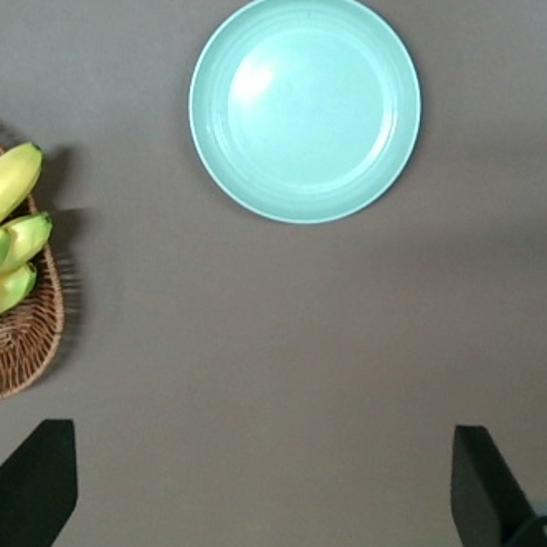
| the mint-green plate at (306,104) above/below tool axis (wrist cam) | Up 128 millimeters |
| left/right shift for the mint-green plate | Right 10 millimeters |
| approach-axis distance from the gripper tips to the mint-green plate | 416 millimeters |
